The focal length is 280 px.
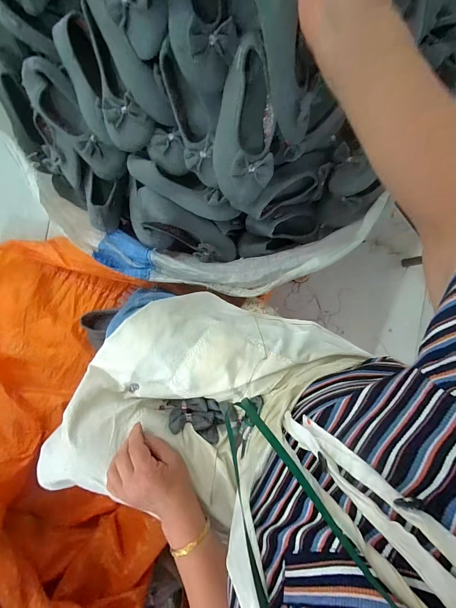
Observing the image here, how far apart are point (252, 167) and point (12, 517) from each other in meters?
1.069

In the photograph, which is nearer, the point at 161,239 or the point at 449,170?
the point at 449,170

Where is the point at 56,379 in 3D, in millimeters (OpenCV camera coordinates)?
(-501, 221, 826)

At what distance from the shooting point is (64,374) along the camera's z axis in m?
0.835

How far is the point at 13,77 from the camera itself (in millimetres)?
613

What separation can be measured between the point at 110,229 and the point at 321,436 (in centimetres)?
61.9

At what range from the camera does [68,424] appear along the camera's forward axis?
42.1 centimetres

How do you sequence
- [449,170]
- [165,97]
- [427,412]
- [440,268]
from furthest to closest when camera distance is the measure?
[165,97]
[440,268]
[449,170]
[427,412]

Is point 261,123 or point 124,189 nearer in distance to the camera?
point 261,123

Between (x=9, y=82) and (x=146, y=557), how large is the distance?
1.063 meters

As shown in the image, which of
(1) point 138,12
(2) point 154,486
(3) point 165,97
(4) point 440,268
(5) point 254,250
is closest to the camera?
(4) point 440,268

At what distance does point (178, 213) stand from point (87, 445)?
0.451 meters

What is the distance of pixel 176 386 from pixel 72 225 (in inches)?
19.21

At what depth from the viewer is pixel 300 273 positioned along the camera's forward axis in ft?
1.960

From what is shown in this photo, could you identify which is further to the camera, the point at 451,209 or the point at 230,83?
the point at 230,83

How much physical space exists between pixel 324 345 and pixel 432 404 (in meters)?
0.270

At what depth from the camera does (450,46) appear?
591mm

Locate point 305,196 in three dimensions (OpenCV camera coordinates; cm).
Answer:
(16.2, -22.7, 59.6)

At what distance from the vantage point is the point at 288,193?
1.869 ft

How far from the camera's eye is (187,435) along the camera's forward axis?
456 mm

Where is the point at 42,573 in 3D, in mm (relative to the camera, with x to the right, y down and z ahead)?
(-431, 624, 657)

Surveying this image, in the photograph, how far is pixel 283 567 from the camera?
222 millimetres

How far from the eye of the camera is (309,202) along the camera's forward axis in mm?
615
